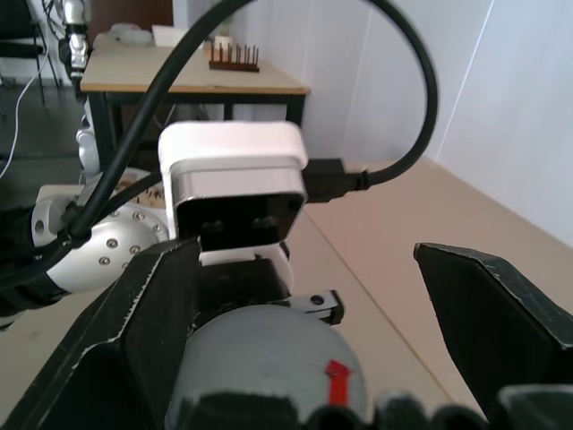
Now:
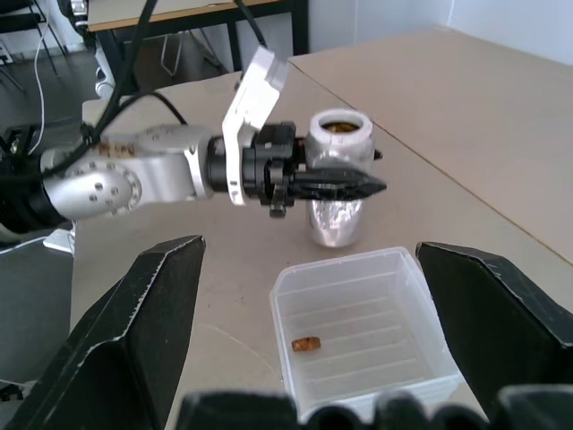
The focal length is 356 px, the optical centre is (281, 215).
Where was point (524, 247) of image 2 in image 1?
out of view
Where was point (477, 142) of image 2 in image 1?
hidden
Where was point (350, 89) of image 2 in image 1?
[337, 224]
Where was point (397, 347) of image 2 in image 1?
out of view
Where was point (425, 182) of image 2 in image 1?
[410, 381]
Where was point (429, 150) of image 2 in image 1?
[415, 330]
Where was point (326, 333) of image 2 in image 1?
out of view
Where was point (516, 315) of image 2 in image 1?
on the gripper
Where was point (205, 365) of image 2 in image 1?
out of view
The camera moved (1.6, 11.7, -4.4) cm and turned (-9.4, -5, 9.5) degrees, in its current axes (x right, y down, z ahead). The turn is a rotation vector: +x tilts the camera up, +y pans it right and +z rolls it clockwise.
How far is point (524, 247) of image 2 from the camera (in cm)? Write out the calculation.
Same point in image 1: out of view, so can't triangulate
Estimated depth ~ 31.4 cm
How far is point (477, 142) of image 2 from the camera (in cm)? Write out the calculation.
Same point in image 1: hidden, so can't triangulate
Estimated depth ~ 44.5 cm
